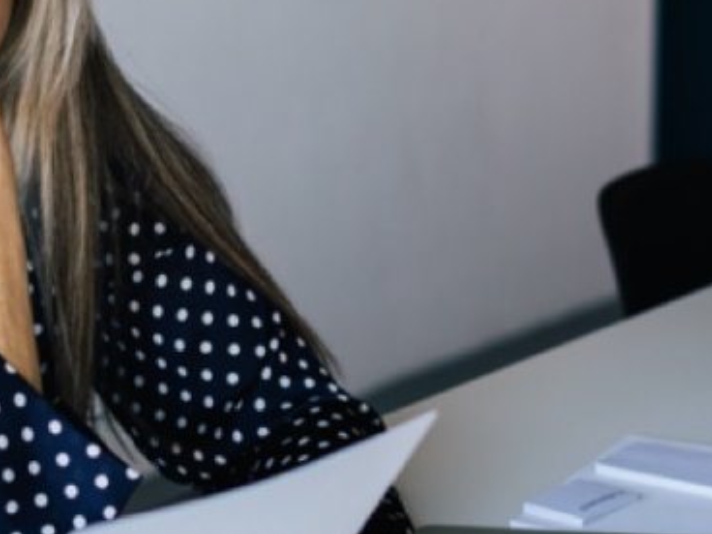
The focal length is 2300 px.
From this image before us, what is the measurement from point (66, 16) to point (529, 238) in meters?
3.19

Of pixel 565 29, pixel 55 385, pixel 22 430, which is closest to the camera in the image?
pixel 22 430

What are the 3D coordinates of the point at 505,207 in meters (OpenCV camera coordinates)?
(0.31, -0.12, 4.87)

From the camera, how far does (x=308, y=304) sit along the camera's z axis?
14.3 feet

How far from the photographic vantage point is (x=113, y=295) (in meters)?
1.92

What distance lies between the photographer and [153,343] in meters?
1.92

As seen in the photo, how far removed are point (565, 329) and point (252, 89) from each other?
4.23 ft

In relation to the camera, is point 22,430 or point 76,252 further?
point 76,252

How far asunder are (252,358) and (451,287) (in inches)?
112

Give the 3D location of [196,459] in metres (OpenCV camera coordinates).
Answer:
(-0.13, 0.16, 1.92)

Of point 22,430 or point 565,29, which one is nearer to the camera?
point 22,430

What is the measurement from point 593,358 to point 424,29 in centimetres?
245

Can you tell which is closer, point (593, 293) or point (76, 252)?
point (76, 252)

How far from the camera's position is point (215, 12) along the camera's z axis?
13.1 ft

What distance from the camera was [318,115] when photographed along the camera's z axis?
14.0 ft

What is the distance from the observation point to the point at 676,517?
1.75m

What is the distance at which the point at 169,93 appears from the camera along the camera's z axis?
3.92 m

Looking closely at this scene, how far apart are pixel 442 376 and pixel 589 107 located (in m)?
0.78

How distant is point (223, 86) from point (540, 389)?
205 centimetres

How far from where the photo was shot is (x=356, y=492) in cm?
137

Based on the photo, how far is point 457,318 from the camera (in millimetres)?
4773

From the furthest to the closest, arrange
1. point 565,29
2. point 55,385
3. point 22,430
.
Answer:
point 565,29 → point 55,385 → point 22,430

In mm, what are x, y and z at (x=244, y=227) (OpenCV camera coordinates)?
(-200, -71, 4140)
